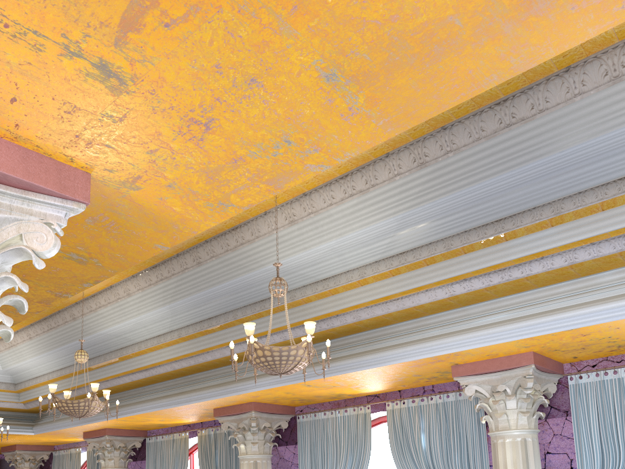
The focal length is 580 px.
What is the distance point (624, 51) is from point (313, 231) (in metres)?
3.25

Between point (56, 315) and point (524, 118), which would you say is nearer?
point (524, 118)

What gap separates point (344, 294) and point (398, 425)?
2818mm

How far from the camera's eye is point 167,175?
115 inches

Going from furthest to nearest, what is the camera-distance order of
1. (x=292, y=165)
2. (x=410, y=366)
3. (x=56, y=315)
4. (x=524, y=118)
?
(x=56, y=315), (x=410, y=366), (x=524, y=118), (x=292, y=165)

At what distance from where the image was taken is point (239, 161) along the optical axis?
2.84 meters

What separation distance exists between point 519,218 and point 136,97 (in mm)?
4233

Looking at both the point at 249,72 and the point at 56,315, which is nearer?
the point at 249,72

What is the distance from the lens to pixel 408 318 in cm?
722

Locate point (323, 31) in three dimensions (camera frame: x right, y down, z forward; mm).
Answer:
(36, -637, 2160)

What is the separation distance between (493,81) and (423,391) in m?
6.92

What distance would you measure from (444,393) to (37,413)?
10.2 meters

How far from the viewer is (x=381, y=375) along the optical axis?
7.72 metres

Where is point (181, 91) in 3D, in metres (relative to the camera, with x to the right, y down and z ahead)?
(-0.49, -0.51, 2.39)

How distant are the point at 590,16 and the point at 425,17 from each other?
21.1 inches

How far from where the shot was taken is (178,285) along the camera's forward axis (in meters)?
8.21

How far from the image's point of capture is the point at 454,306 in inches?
268

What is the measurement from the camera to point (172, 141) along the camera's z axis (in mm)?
2676

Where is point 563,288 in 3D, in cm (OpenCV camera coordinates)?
(264, 56, 619)

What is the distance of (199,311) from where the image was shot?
8.50 m

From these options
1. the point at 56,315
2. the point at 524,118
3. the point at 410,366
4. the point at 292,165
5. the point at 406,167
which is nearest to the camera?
the point at 292,165

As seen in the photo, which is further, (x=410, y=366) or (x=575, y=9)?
(x=410, y=366)

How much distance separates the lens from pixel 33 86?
2341 mm
